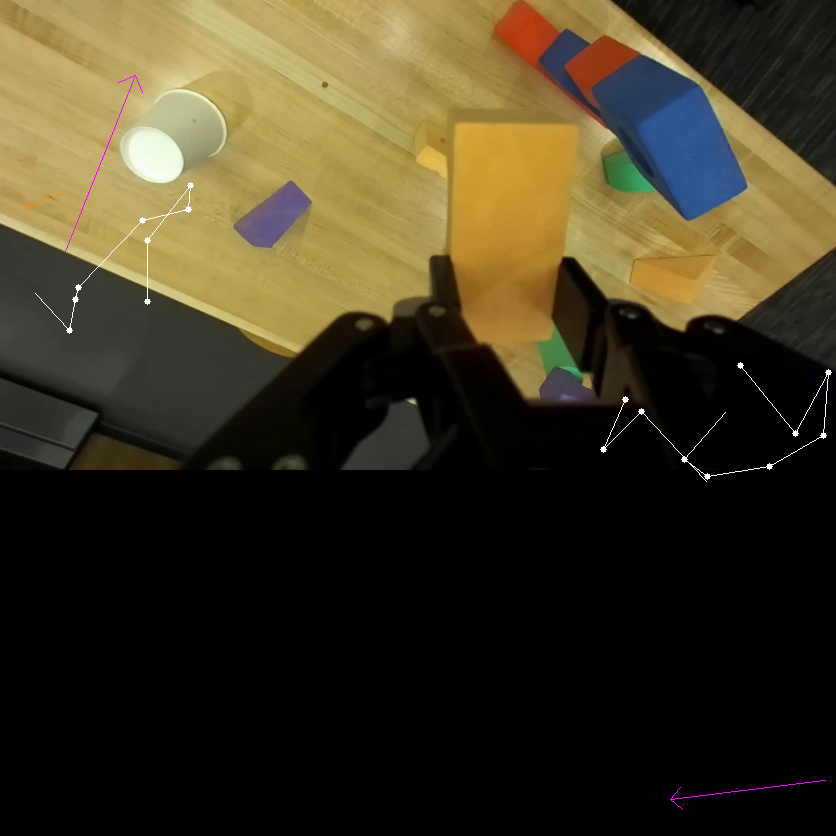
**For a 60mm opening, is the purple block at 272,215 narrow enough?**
yes

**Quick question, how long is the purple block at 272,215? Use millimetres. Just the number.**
90

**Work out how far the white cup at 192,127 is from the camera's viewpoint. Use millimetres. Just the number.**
476

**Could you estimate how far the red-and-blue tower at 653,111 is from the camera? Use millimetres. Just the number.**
248

